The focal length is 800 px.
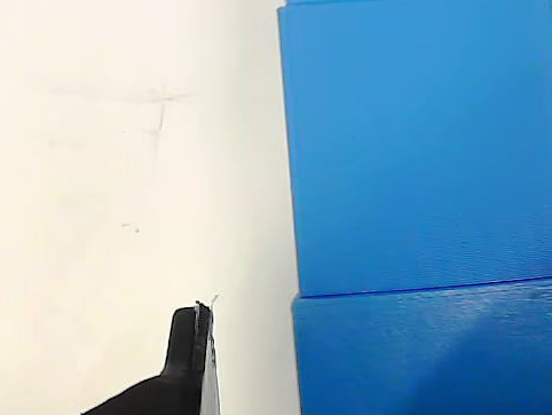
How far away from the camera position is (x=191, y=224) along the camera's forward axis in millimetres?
200

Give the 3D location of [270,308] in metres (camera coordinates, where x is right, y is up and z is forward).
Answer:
(-0.001, -0.025, 0.198)

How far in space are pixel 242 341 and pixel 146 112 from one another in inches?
2.50

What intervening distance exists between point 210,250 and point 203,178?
0.060ft

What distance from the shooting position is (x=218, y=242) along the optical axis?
199mm

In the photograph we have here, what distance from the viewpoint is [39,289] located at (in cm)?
20.5

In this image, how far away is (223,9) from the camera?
0.651 ft

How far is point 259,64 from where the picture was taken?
198 millimetres

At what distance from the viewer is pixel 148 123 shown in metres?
0.201

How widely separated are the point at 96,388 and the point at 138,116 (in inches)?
2.90

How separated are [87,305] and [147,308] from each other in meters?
0.017

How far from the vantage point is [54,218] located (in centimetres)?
20.5

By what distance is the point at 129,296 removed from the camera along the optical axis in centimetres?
20.2

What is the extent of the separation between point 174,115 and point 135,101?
1.1 cm

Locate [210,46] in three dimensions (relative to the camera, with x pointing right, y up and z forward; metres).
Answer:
(-0.017, 0.041, 0.199)

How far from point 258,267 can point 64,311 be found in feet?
0.179

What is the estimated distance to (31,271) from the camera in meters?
0.206

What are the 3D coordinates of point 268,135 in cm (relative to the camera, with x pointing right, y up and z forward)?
(-0.2, 1.8, 19.8)
